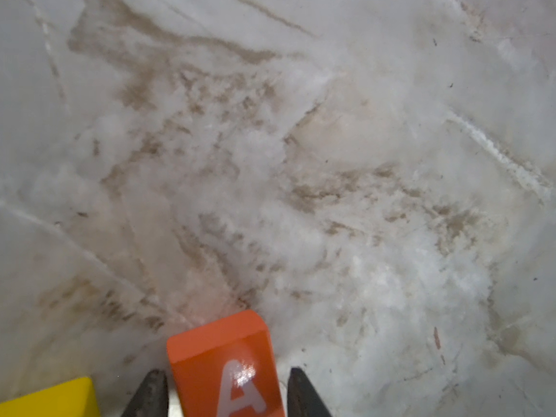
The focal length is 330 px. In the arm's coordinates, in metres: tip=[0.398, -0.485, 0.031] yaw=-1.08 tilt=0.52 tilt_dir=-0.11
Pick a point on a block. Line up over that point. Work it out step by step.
Block: pixel (224, 392)
Going straight down, the gripper lands at: (230, 386)
Offset right in the picture ≈ -0.004 m
Offset up in the picture ≈ 0.002 m
Picture right, in the arm's axes = (cos(yaw), sin(yaw)) = (cos(-1.08), sin(-1.08)) = (0.471, -0.882)
Picture up, in the arm's axes = (-sin(yaw), cos(yaw)) = (0.882, 0.471)
Move = offset right · picture right + offset up · picture up = -0.004 · (0.471, -0.882) + 0.002 · (0.882, 0.471) = (0.000, 0.004) m
Target = tip + move = (0.398, -0.485) + (0.000, 0.004) = (0.398, -0.481) m
Distance to move = √(0.000² + 0.004²) = 0.004 m
Lined up already (within 0.02 m)? 0.004 < 0.02, so yes
